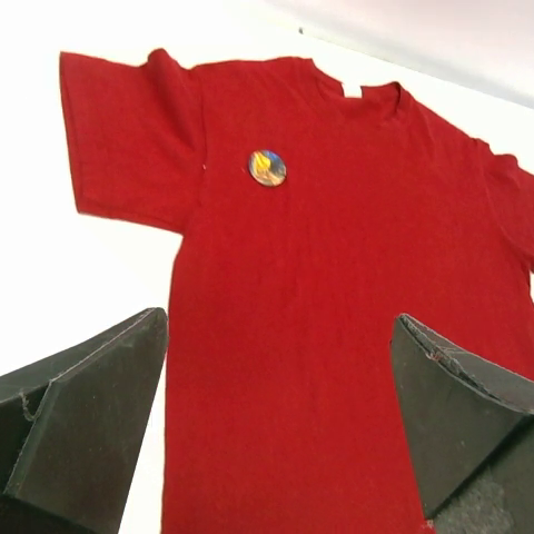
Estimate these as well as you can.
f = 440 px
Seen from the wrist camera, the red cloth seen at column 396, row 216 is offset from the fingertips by 0.133 m to the right.
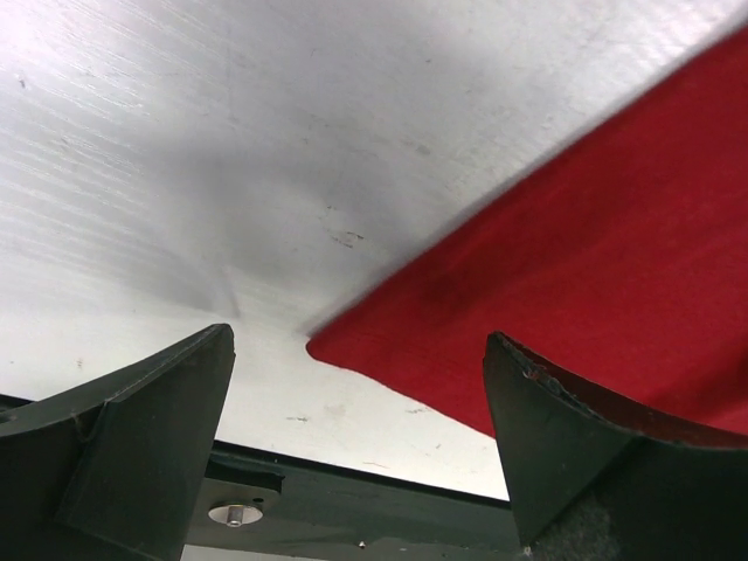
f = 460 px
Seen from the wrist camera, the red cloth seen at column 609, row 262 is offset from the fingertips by 0.081 m to the right.
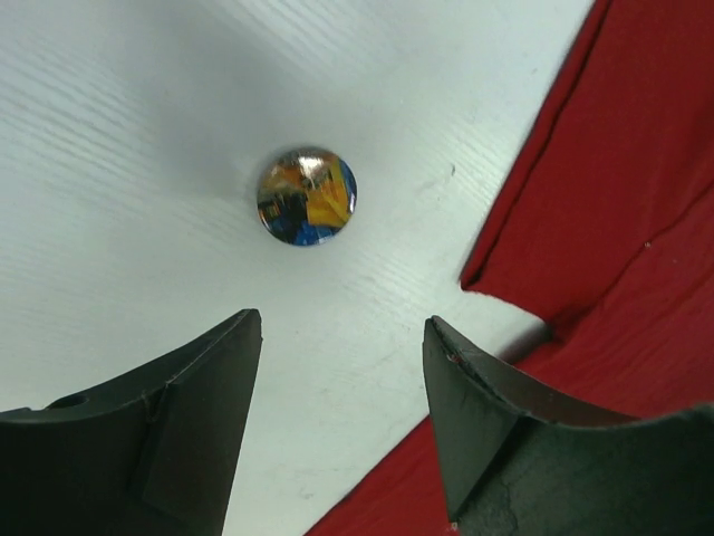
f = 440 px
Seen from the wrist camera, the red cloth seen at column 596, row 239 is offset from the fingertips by 0.153 m to the right.
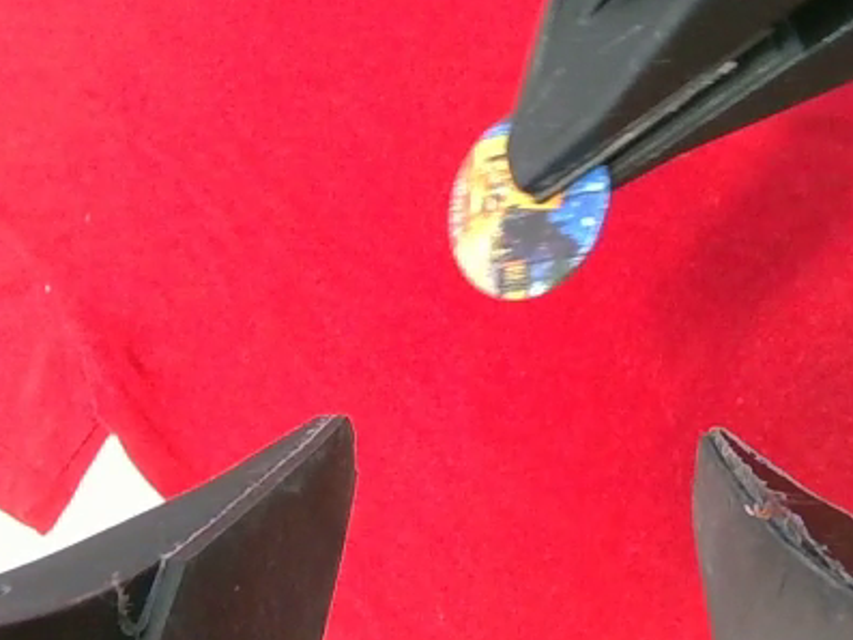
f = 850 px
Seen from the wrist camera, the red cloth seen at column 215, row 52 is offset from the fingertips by 0.168 m to the left.
